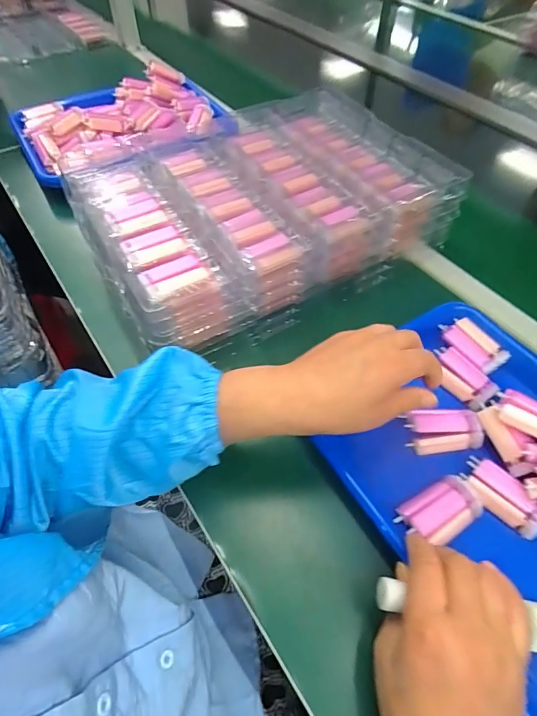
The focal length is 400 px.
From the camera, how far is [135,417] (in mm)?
300

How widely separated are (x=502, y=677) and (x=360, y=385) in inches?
7.33

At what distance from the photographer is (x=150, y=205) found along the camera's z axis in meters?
0.450

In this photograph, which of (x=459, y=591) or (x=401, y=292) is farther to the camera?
(x=401, y=292)

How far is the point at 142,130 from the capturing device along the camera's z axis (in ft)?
2.144

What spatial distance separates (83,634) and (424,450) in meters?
0.300

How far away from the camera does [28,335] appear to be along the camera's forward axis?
1.773 ft

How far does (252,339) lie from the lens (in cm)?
44.6

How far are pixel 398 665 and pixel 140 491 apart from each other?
21.3cm

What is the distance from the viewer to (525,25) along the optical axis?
1.082 meters

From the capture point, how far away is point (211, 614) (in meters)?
0.444

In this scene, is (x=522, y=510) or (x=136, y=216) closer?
(x=522, y=510)

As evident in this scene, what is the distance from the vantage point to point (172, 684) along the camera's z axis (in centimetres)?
31.7

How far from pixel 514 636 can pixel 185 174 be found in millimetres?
549

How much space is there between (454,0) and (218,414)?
2144 mm

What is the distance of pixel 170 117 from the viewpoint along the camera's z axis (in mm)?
680

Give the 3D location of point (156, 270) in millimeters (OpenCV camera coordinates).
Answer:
(-107, -83, 381)

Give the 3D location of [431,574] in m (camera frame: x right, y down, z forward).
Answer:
(0.106, 0.140, 0.260)

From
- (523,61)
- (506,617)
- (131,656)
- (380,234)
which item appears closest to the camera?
(506,617)

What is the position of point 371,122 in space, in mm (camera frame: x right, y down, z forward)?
(145, -331, 565)

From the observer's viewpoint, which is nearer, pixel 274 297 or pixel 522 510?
pixel 522 510

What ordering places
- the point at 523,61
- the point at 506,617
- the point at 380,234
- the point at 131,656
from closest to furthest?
1. the point at 506,617
2. the point at 131,656
3. the point at 380,234
4. the point at 523,61

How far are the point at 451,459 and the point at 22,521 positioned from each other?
13.83 inches
